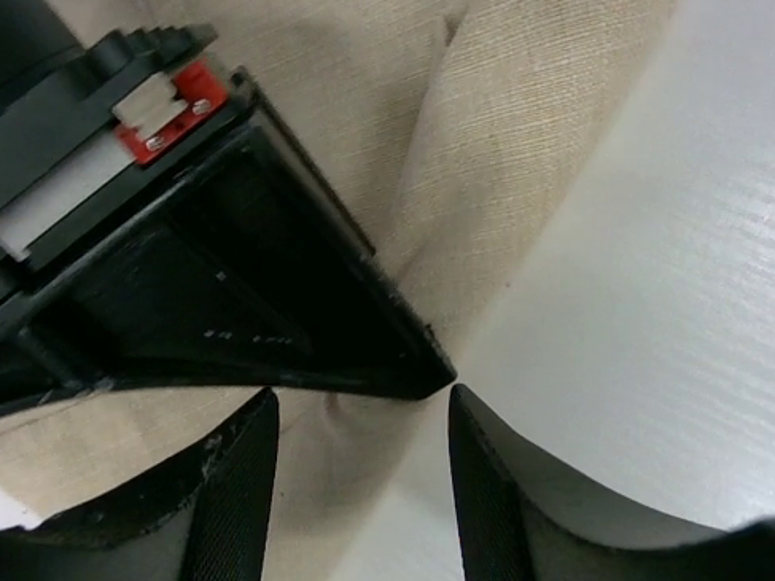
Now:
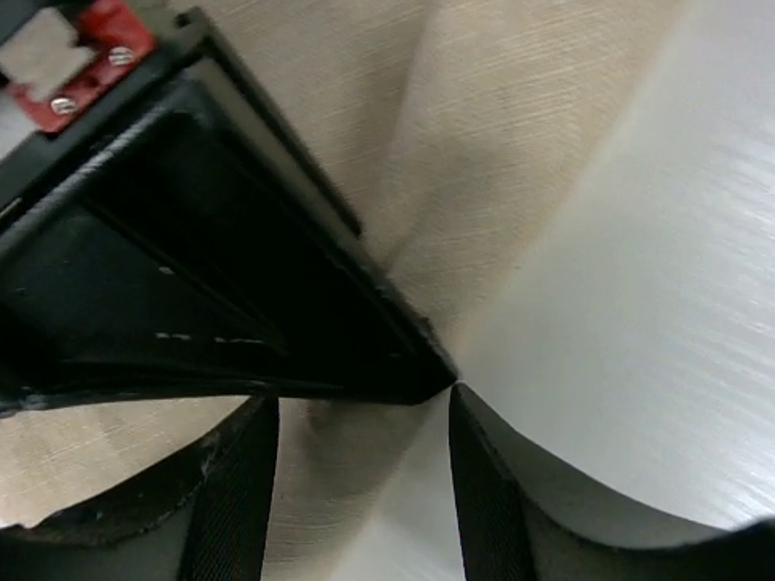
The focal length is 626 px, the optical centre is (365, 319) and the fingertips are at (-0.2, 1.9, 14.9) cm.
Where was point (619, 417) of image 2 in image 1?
[600, 419]
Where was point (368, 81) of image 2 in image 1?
[382, 128]
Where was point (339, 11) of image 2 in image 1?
[358, 70]
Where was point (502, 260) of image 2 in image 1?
[493, 276]
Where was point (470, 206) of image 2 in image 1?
[466, 231]
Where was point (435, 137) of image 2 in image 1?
[437, 175]
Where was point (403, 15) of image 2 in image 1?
[411, 74]
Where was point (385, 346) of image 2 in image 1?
[394, 347]
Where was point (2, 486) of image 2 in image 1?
[41, 481]
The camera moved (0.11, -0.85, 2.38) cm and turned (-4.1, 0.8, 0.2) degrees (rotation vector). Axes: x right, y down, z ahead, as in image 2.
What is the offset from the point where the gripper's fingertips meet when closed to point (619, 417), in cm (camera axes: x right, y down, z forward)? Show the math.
Same point in image 1: (600, 419)
Lens distortion: small
With the camera's turn undone = (600, 419) rotated by (4.1, -0.8, -0.2) degrees = (588, 372)
Disparity in y = 372 - 417 = -45 px
Pixels from centre = 372 - 319 = 53 px
Depth = (focal length * move down - pixels from centre * move ahead) / disparity = (626 * (-0.85) - 53 * 2.38) / (-45) = (-532.1 - 126.14) / (-45) = -658.24 / (-45) = 14.6 cm
Right of the camera = (x - centre x) * depth / focal length = (619 - 365) * 14.6 / 626 = 5.9 cm
Down from the camera = (y - centre y) * depth / focal length = (417 - 319) * 14.6 / 626 = 2.3 cm
Offset = (right, down, depth) - fingertips = (5.9, 2.3, 14.6) - (-0.2, 1.9, 14.9) = (6.1, 0.4, -0.3) cm
Between the fingers? no
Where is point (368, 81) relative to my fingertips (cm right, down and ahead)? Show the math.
Same point in image 1: (382, 128)
Lens distortion: small
With the camera's turn undone = (382, 128) rotated by (4.1, -0.8, -0.2) degrees = (373, 78)
Disparity in x = 373 - 368 = 5 px, too small to triangulate
Estimated depth ≈ 15.2 cm
Right of the camera = (x - centre x) * depth / focal length = (368 - 365) * 15.2 / 626 = 0.1 cm
Down from the camera = (y - centre y) * depth / focal length = (81 - 319) * 15.2 / 626 = -5.8 cm
Offset = (right, down, depth) - fingertips = (0.1, -5.8, 15.2) - (-0.2, 1.9, 14.9) = (0.3, -7.7, 0.3) cm
Between the fingers? no
